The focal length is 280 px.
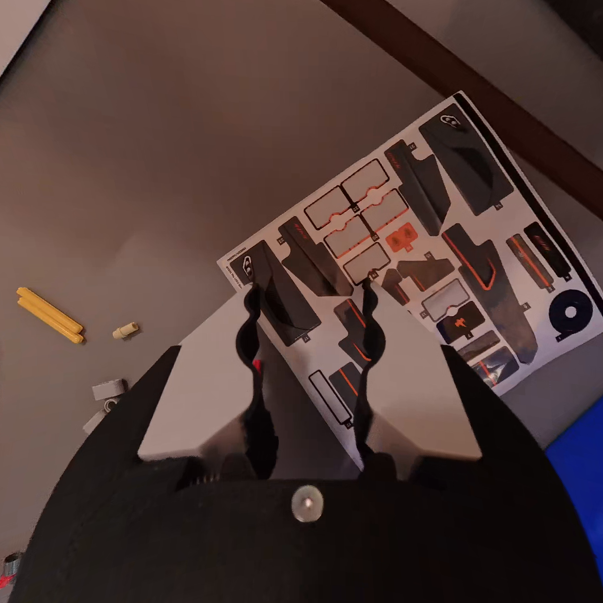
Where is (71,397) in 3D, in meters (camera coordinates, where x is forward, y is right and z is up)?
(0.163, -0.131, -0.056)

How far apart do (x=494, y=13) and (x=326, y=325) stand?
0.19m

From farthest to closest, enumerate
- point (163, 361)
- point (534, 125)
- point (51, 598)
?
point (534, 125) > point (163, 361) > point (51, 598)

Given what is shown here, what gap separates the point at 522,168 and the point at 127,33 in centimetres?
22.4

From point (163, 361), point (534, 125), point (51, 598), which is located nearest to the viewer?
point (51, 598)

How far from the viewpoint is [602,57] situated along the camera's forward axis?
0.14 m

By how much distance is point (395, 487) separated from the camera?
0.05 m

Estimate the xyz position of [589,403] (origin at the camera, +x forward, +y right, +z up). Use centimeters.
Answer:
(14.7, 16.0, -5.7)

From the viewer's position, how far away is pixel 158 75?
0.16 meters

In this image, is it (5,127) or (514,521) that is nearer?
(514,521)

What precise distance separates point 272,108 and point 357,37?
58mm

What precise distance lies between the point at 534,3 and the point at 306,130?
0.440ft

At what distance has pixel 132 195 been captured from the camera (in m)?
0.16

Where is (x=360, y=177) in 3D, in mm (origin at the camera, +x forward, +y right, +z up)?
(153, 33, 66)

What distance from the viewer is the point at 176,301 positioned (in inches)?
6.28

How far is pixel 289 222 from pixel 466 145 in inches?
4.07

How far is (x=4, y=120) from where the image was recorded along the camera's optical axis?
6.44 inches

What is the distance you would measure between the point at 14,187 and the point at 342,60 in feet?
0.63

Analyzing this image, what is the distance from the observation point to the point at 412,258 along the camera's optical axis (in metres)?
0.15

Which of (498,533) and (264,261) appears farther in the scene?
(264,261)

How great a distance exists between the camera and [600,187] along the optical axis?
0.14 meters

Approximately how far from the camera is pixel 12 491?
165mm
